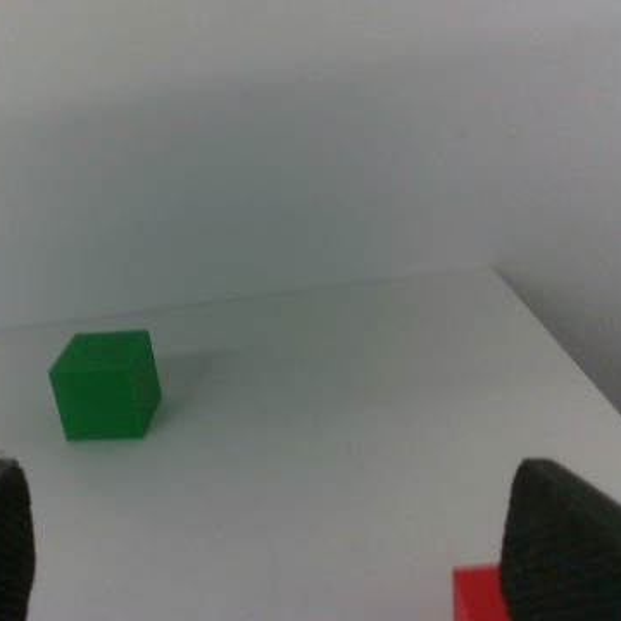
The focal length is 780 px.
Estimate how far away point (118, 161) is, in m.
0.612
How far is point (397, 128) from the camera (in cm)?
60.5
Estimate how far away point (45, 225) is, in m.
0.633
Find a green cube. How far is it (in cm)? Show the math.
Position in the image: (106, 382)
Opposite edges: (102, 334), (108, 439)
Span in the image = √((108 - 102)² + (439 - 334)²) = 105 px
Physical span ≈ 6.7 cm
Depth = focal length × physical span / span in the image = 780 × 6.7 / 105 = 49.8 cm
